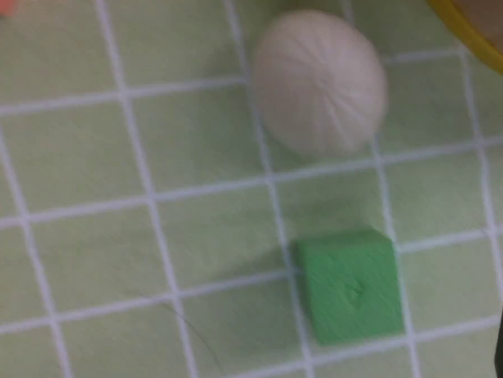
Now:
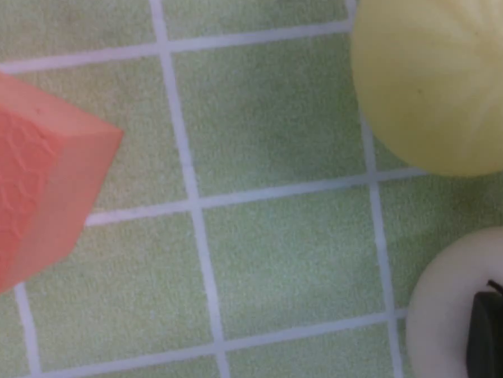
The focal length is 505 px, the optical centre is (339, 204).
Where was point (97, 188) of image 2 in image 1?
out of view
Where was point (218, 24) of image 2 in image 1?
out of view
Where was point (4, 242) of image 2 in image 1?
out of view
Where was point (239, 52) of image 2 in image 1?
out of view
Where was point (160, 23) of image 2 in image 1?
out of view
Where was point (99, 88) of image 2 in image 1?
out of view
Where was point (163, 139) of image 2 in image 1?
out of view
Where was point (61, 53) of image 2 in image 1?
out of view
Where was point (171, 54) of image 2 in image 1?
out of view
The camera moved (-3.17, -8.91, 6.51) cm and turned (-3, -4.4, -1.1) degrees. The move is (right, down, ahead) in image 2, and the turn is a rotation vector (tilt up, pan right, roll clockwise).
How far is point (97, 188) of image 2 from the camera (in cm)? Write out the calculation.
Same point in image 1: out of view, so can't triangulate
Depth ≈ 12.8 cm
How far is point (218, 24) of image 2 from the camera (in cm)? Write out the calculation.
Same point in image 1: out of view, so can't triangulate
Depth ≈ 12.9 cm
